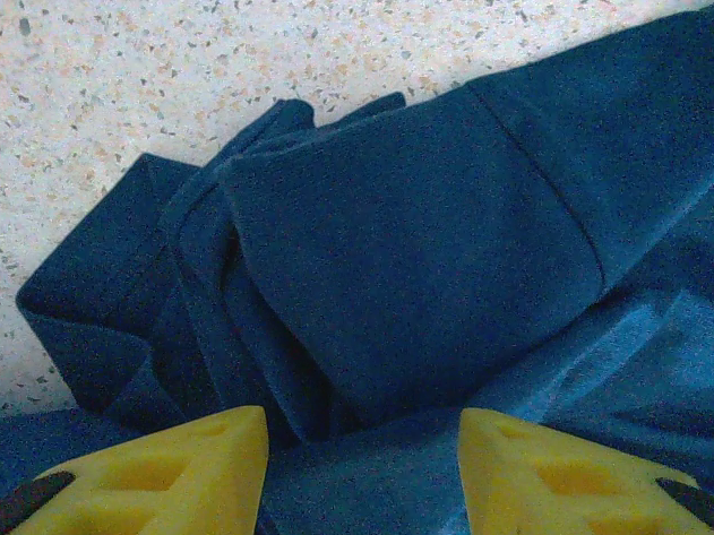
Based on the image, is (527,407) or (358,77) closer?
(527,407)

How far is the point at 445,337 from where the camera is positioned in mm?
128

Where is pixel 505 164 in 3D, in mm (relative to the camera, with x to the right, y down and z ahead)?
(46, -32, 137)

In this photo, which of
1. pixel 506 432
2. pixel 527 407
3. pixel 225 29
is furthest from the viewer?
pixel 225 29

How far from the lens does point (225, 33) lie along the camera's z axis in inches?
5.84

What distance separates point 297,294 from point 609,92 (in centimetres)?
12.9

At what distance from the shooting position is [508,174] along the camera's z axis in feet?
0.446

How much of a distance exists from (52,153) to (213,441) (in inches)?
4.85

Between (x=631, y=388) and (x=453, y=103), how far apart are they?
117 millimetres

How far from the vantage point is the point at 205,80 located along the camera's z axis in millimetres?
148

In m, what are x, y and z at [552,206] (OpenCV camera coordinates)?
(0.060, -0.019, 0.133)

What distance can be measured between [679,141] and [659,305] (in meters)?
0.055

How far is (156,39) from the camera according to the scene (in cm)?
14.6

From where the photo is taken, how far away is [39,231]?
14.5cm

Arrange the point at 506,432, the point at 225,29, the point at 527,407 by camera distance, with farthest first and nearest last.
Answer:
the point at 225,29 → the point at 527,407 → the point at 506,432

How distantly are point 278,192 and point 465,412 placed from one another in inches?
2.79

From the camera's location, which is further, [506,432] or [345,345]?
[345,345]

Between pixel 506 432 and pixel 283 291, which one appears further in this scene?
pixel 283 291

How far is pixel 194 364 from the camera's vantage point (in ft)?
0.476

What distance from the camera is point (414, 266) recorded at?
0.127 m

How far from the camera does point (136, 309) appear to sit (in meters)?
0.146

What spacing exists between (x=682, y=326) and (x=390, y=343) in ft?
0.333

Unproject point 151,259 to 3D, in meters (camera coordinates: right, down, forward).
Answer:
(-0.069, -0.003, 0.146)
